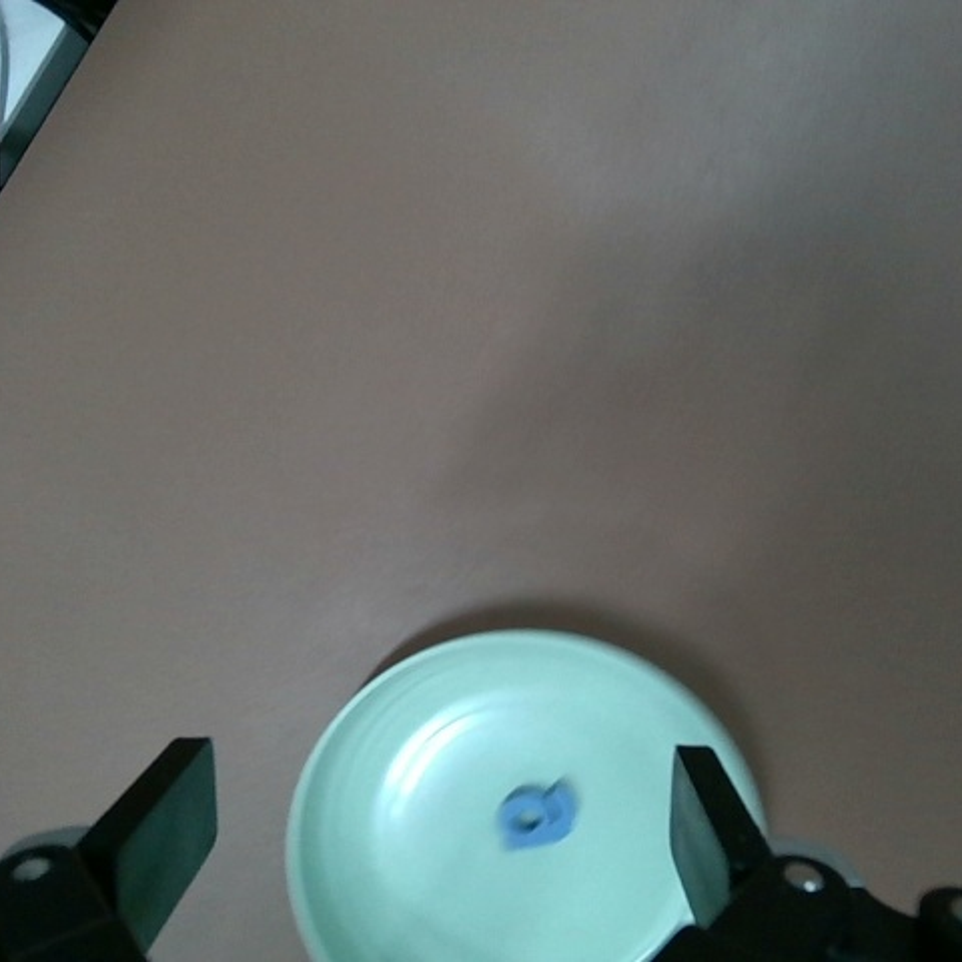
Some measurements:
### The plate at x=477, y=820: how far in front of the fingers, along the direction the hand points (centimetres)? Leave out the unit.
17.5

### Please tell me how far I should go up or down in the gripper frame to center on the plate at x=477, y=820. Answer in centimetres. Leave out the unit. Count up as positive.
-10.2

